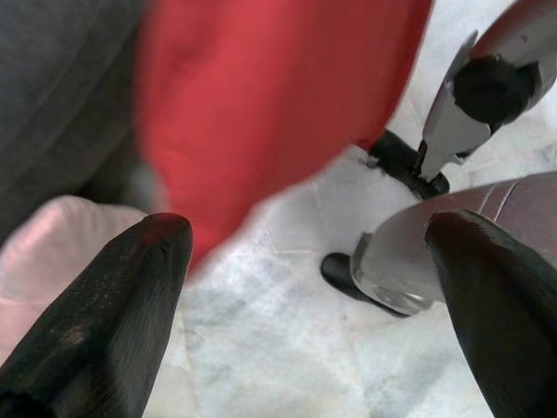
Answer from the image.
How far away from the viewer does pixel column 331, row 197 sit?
714mm
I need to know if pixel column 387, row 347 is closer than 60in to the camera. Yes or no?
Yes
